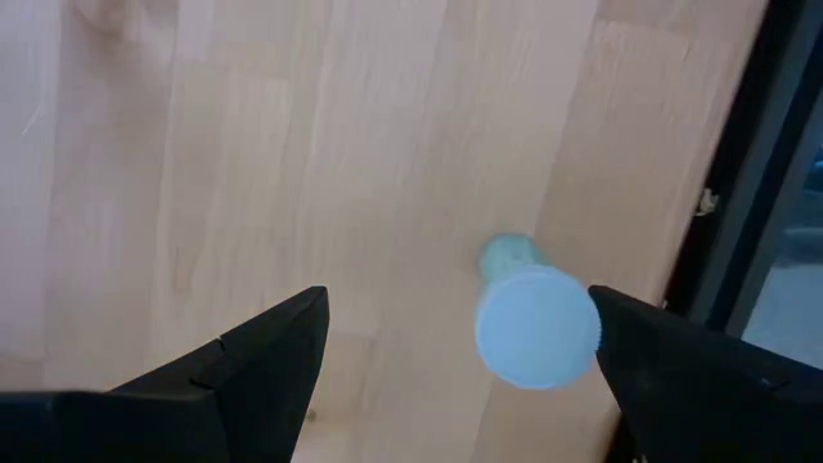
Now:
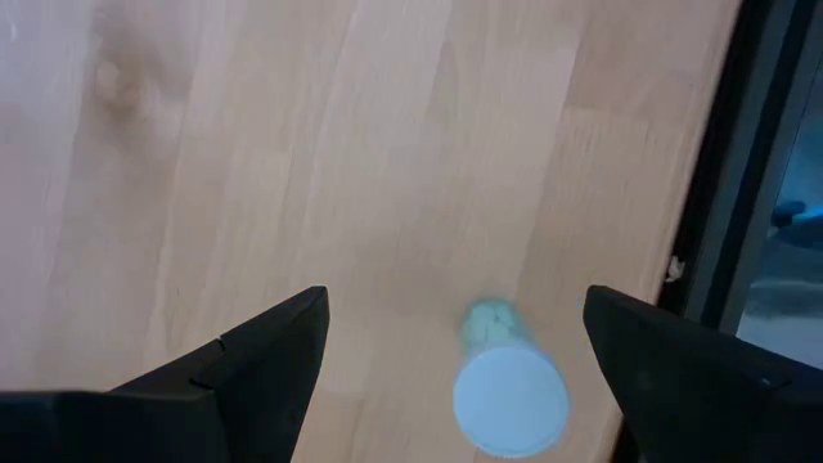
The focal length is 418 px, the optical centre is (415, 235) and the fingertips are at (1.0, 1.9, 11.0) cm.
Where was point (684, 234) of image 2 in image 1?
[720, 166]
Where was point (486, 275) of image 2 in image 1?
[503, 213]
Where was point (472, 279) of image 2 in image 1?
[488, 217]
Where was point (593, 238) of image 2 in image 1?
[619, 170]
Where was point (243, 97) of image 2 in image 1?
[238, 17]
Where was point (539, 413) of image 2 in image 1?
[569, 343]
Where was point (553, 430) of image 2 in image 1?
[583, 357]
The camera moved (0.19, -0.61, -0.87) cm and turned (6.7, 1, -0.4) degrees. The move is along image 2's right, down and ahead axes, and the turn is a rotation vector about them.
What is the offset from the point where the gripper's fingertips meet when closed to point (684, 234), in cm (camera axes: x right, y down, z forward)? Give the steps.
In image 1: (720, 166)
Lens distortion: small
With the camera's turn undone = (720, 166) rotated by (-6.7, -1, 0.4) degrees = (706, 218)
Shift in x = 706 - 684 = 22 px
Pixels from centre = 706 - 415 = 291 px
Depth = (focal length * move right - pixels from centre * move ahead) / shift = (418 * 0.19 - 291 * (-0.87)) / 22 = (79.42 - (-253.17)) / 22 = 332.59 / 22 = 15.1 cm
Right of the camera ≈ 9.9 cm
Down from the camera ≈ 0.0 cm
From the fingertips = (right, down, depth) - fingertips = (9.9, 0.0, 15.1) - (1.0, 1.9, 11.0) = (8.9, -1.9, 4.1) cm
Between the fingers? no
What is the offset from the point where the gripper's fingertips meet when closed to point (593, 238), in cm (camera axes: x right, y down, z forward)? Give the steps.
In image 1: (619, 170)
Lens distortion: small
With the camera's turn undone = (619, 170) rotated by (-6.7, -1, 0.4) degrees = (608, 221)
Shift in y = 221 - 238 = -17 px
Pixels from centre = 221 - 235 = -14 px
Depth = (focal length * move down - pixels from centre * move ahead) / shift = (418 * (-0.61) - (-14) * (-0.87)) / (-17) = (-254.98 - 12.18) / (-17) = -267.16 / (-17) = 15.7 cm
Right of the camera = (x - centre x) * depth / focal length = (593 - 415) * 15.7 / 418 = 6.7 cm
Down from the camera = (y - centre y) * depth / focal length = (238 - 235) * 15.7 / 418 = 0.1 cm
From the fingertips = (right, down, depth) - fingertips = (6.7, 0.1, 15.7) - (1.0, 1.9, 11.0) = (5.7, -1.8, 4.7) cm
Between the fingers? no
